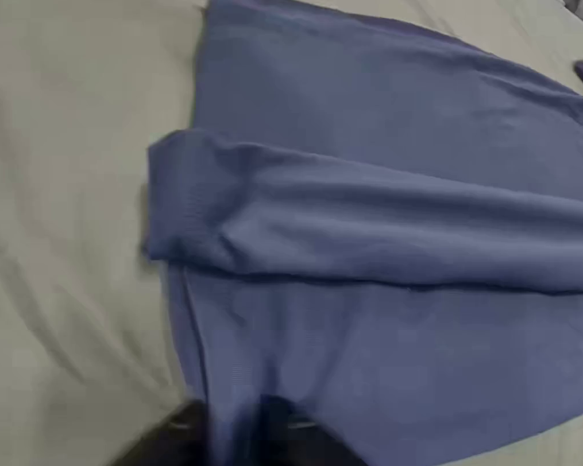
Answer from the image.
Between the point at <337, 313> and the point at <231, 413>, how far is it? Measure in centimeters. Roughly is fine.
6 cm
What is the distance between the camera and the point at <277, 227>? Measure in centimeters. Roughly is fine.
14 cm
Camera-wise, the point at <337, 313> or the point at <19, 214>, which is closer?
The point at <19, 214>
Is the point at <246, 102> or is the point at <231, 413> the farther one from the camera?
The point at <246, 102>
How far does the point at <246, 102> sit from the point at <220, 245>? Measure in centimeters. Roughly is fine.
9 cm
